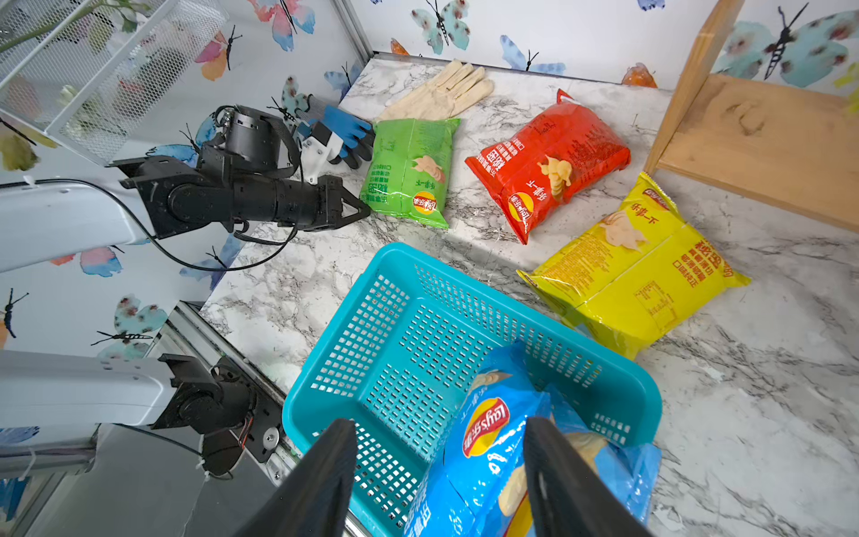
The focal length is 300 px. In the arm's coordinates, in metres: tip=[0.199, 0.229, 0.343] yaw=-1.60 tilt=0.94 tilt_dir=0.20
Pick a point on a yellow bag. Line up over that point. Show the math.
Yellow bag: at (636, 274)
Where the gripper would land: (485, 429)
Gap right in the picture: about 0.163 m
Gap up in the picture: about 0.148 m
Picture right, in the arm's axes = (cos(yaw), sin(yaw)) = (cos(-1.60), sin(-1.60)) = (-0.029, -1.000)
Picture up, in the arm's axes = (-sin(yaw), cos(yaw)) = (1.000, -0.029)
Move = gap right * picture right + gap up * picture up = 0.163 * (-0.029, -1.000) + 0.148 * (1.000, -0.029) = (0.143, -0.167) m
Target = tip + move = (0.199, 0.229) + (0.143, -0.167) = (0.342, 0.062) m
Length of the move = sqrt(0.143^2 + (-0.167)^2) = 0.220 m
Lined up already (within 0.02 m)? 0.220 >= 0.02, so no
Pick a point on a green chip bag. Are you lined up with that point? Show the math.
Green chip bag: at (404, 191)
Where the gripper would land: (485, 429)
Gap right in the picture: about -0.129 m
Gap up in the picture: about 0.318 m
Picture right, in the arm's axes = (cos(yaw), sin(yaw)) = (cos(-1.60), sin(-1.60)) = (-0.029, -1.000)
Picture up, in the arm's axes = (-sin(yaw), cos(yaw)) = (1.000, -0.029)
Move = gap right * picture right + gap up * picture up = -0.129 * (-0.029, -1.000) + 0.318 * (1.000, -0.029) = (0.322, 0.120) m
Target = tip + move = (0.199, 0.229) + (0.322, 0.120) = (0.521, 0.349) m
Length of the move = sqrt(0.322^2 + 0.120^2) = 0.344 m
Lined up (within 0.02 m)? 0.344 >= 0.02, so no
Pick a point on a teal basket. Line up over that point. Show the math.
Teal basket: at (416, 327)
Where the gripper would land: (485, 429)
Gap right in the picture: about -0.129 m
Gap up in the picture: about 0.127 m
Picture right, in the arm's axes = (cos(yaw), sin(yaw)) = (cos(-1.60), sin(-1.60)) = (-0.029, -1.000)
Picture up, in the arm's axes = (-sin(yaw), cos(yaw)) = (1.000, -0.029)
Move = gap right * picture right + gap up * picture up = -0.129 * (-0.029, -1.000) + 0.127 * (1.000, -0.029) = (0.131, 0.125) m
Target = tip + move = (0.199, 0.229) + (0.131, 0.125) = (0.330, 0.354) m
Length of the move = sqrt(0.131^2 + 0.125^2) = 0.181 m
Lined up already (within 0.02 m)? 0.181 >= 0.02, so no
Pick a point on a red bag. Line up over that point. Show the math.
Red bag: at (565, 150)
Where the gripper would land: (485, 429)
Gap right in the picture: about 0.115 m
Gap up in the picture: about 0.331 m
Picture right, in the arm's axes = (cos(yaw), sin(yaw)) = (cos(-1.60), sin(-1.60)) = (-0.029, -1.000)
Picture up, in the arm's axes = (-sin(yaw), cos(yaw)) = (1.000, -0.029)
Move = gap right * picture right + gap up * picture up = 0.115 * (-0.029, -1.000) + 0.331 * (1.000, -0.029) = (0.328, -0.125) m
Target = tip + move = (0.199, 0.229) + (0.328, -0.125) = (0.527, 0.104) m
Length of the move = sqrt(0.328^2 + (-0.125)^2) = 0.351 m
Lined up already (within 0.02 m)? 0.351 >= 0.02, so no
